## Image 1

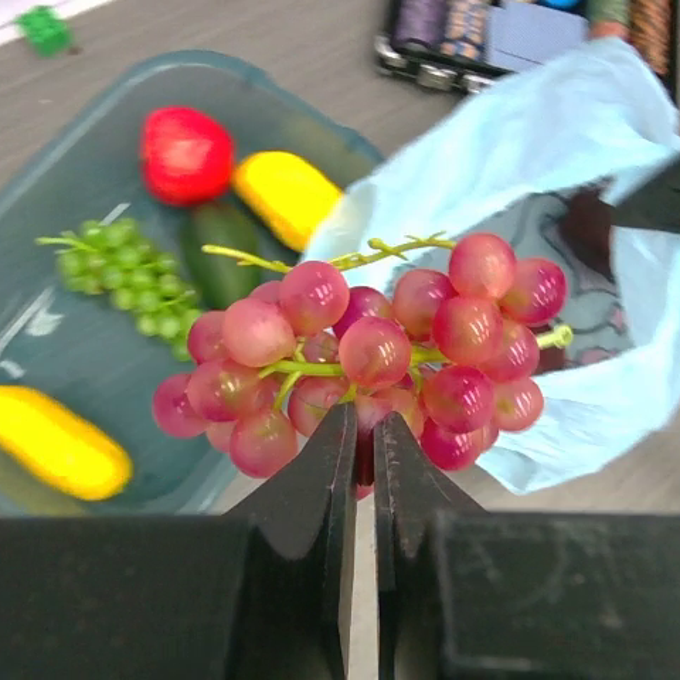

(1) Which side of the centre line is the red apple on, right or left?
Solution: left
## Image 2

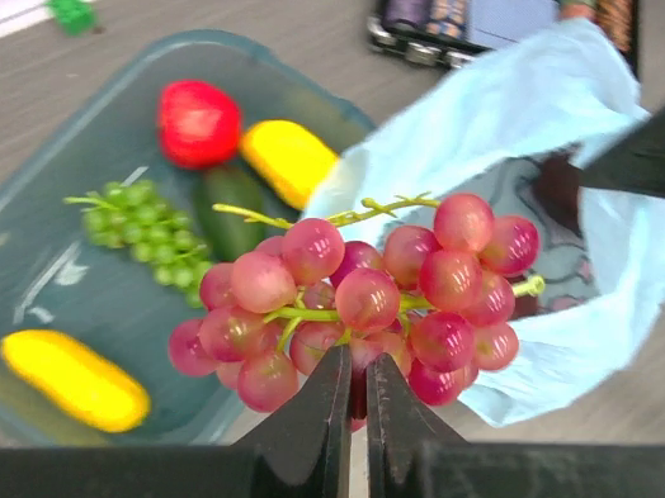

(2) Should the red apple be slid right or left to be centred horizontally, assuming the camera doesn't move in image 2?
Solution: right
